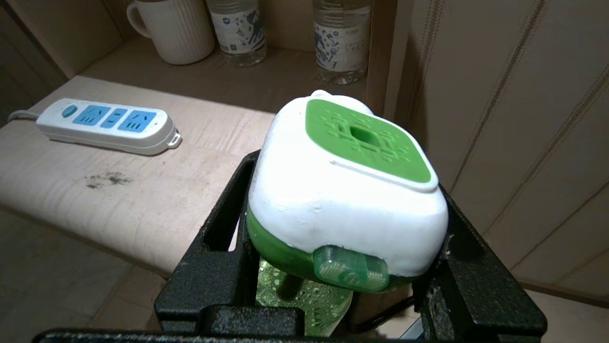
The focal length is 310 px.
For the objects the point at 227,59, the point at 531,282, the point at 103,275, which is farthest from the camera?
the point at 103,275

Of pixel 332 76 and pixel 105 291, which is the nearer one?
pixel 332 76

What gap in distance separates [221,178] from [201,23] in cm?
26.2

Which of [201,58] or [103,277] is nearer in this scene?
[201,58]

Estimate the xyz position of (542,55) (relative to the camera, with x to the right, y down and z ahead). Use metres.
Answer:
(0.294, -0.146, 0.379)

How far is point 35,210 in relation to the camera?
345mm

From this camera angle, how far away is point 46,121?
371mm

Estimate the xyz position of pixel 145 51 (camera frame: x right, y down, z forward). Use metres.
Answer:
(-0.272, -0.206, 0.516)

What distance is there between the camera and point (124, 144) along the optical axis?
0.353m

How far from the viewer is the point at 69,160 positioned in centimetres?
37.0

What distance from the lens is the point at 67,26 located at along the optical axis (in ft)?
1.468

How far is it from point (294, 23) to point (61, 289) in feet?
3.960

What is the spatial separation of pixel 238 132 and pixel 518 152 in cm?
44.6

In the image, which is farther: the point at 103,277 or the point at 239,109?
the point at 103,277

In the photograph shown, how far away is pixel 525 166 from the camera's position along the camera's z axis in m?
0.515

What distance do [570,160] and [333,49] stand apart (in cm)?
41.9

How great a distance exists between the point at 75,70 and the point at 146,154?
0.252m

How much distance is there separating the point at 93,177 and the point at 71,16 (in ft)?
0.895

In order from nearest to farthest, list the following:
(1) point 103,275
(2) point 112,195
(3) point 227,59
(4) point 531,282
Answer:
(2) point 112,195
(3) point 227,59
(4) point 531,282
(1) point 103,275

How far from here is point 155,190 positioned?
327 millimetres

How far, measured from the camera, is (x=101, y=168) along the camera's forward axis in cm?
35.6

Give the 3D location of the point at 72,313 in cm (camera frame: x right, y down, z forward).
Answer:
(-76.6, 45.7, 99.4)

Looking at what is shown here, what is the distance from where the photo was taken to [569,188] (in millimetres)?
518
